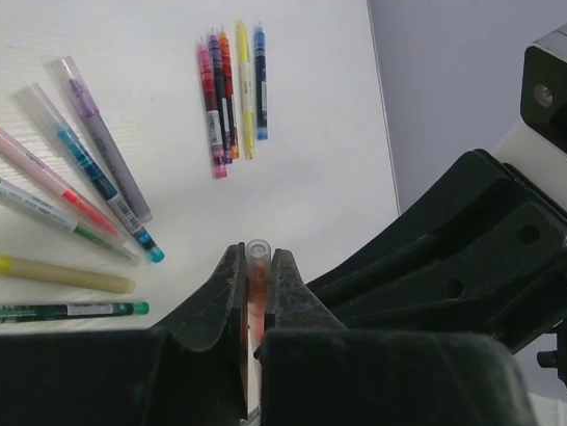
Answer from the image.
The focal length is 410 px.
Give an estimate of the distance between pixel (44, 53) and pixel (21, 320). I need it in cm. A rough figure will do. Don't use digits.
Answer:
sixteen centimetres
How big is the depth gap between pixel (450, 131) and pixel (503, 271), in cm? A rough figure will do. Don't use digits.
Answer:
fifty-two centimetres
How much farther away does pixel (44, 53) sit than pixel (541, 179), in cm? A rough figure will do. Don't use digits.
Answer:
eight centimetres
Depth reading at pixel (21, 320), in cm? A rough figure will do. Don't use digits.
Answer:
twenty-two centimetres
What distance is pixel (412, 28) from the camera at, in cm? A rough figure will do. Don't use digits.
Answer:
sixty-seven centimetres
camera to pixel (538, 69) distance pls
I need it in cm. A rough figure will do. Don't use digits.
Answer:
fifteen centimetres
